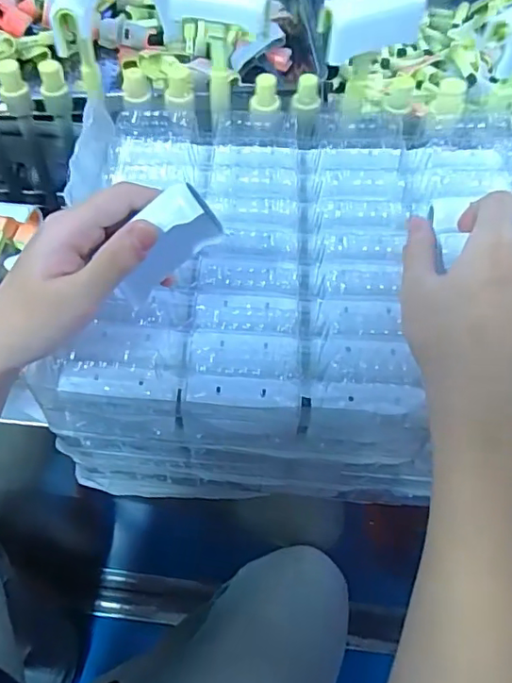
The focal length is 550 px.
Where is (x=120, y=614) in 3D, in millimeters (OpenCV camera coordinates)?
(-282, 564, 1116)

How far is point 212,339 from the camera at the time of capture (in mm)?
360

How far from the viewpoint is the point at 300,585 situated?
0.674m

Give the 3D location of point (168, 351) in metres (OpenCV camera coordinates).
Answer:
(-0.058, 0.006, 0.353)

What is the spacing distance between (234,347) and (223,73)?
23.7 centimetres

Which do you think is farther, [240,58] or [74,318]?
[240,58]

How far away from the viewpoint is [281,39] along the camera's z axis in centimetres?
65.8

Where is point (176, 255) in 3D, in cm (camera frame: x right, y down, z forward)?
(-4.6, -5.0, 31.1)

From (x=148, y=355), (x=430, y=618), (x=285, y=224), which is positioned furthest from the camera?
(x=285, y=224)

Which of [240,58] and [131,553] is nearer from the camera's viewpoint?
[240,58]

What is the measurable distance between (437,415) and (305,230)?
18.2 centimetres

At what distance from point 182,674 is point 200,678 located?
0.73 inches

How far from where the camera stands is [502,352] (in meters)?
0.275

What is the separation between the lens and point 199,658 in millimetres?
572

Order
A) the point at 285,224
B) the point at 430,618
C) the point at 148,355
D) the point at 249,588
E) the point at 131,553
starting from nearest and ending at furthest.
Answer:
the point at 430,618 < the point at 148,355 < the point at 285,224 < the point at 249,588 < the point at 131,553

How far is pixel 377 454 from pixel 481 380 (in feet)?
0.387

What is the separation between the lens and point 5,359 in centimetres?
29.7

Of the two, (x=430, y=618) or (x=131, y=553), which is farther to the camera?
(x=131, y=553)

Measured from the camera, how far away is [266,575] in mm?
671

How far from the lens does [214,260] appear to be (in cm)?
39.3

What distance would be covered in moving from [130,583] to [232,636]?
60.0 centimetres

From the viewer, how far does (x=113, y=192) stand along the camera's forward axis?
294 mm

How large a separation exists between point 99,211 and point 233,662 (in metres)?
0.500
